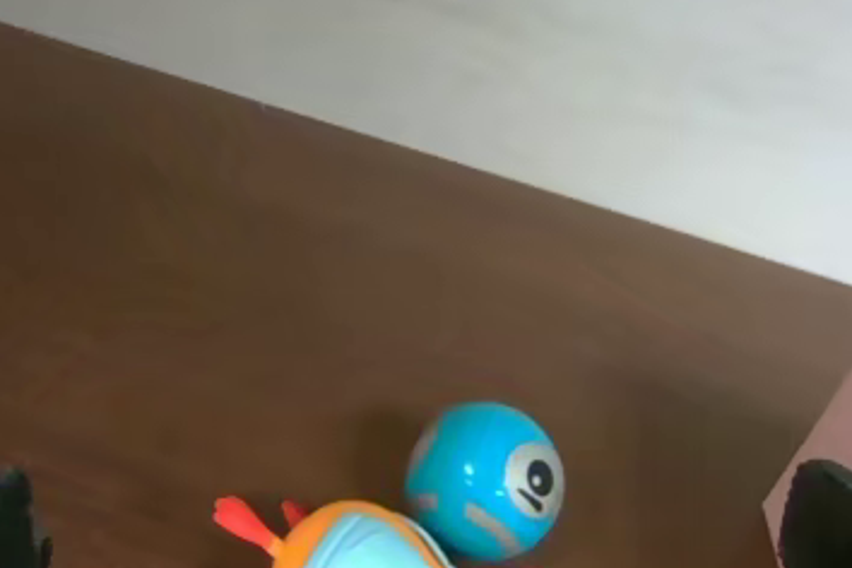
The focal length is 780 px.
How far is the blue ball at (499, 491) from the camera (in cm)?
26.8
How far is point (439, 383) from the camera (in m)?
0.388
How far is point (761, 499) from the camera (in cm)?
36.9
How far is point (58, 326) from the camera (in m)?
0.359
